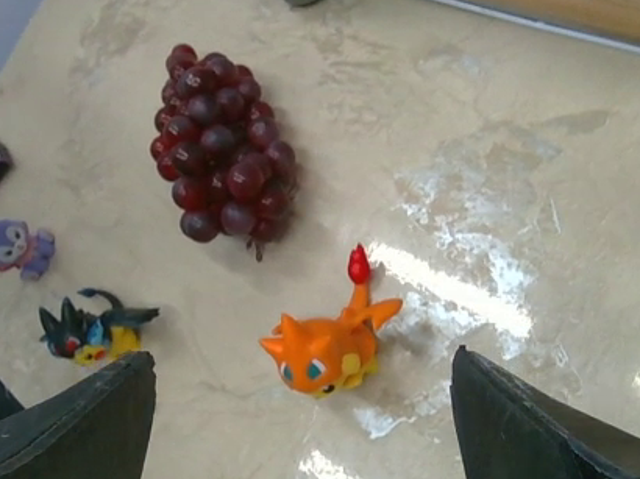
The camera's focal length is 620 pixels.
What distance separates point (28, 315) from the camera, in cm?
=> 48.2 cm
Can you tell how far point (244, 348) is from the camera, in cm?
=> 37.3 cm
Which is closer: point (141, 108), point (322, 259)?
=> point (322, 259)
